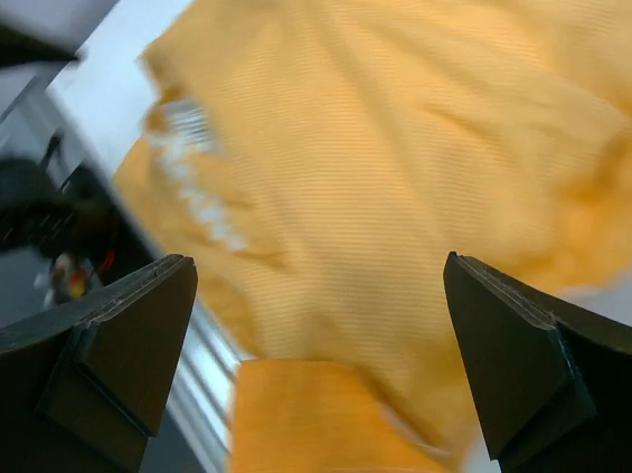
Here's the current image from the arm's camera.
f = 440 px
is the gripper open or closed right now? the gripper is open, with a wide gap between its two fingers.
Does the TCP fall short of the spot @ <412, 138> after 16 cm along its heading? no
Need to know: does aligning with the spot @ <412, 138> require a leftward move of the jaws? no
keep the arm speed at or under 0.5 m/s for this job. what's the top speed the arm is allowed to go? the arm can go up to 0.5 m/s.
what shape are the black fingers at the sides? they're blocky and angular, with flat faces and straight edges.
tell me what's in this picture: a crumpled orange-yellow cloth lies on a pale surface between two black gripper fingers, with some blurry dark things off to the left.
